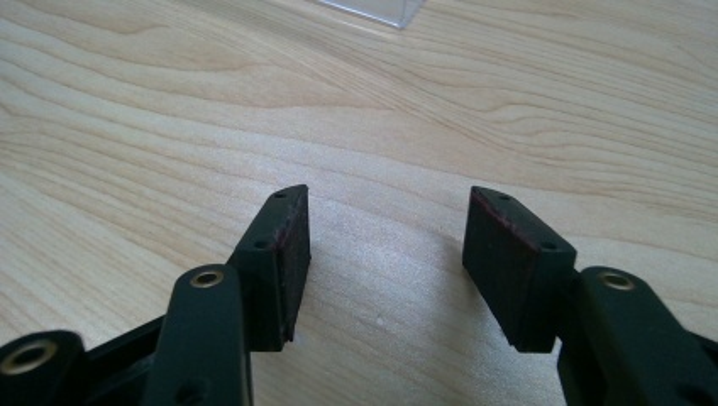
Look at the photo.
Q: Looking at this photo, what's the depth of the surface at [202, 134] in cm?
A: 13.2 cm
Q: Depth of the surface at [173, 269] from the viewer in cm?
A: 10.7 cm
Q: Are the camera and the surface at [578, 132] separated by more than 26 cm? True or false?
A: false
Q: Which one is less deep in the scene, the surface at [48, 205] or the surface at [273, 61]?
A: the surface at [48, 205]
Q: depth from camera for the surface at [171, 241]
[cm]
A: 11.2 cm
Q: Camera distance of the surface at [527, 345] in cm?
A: 7.5 cm
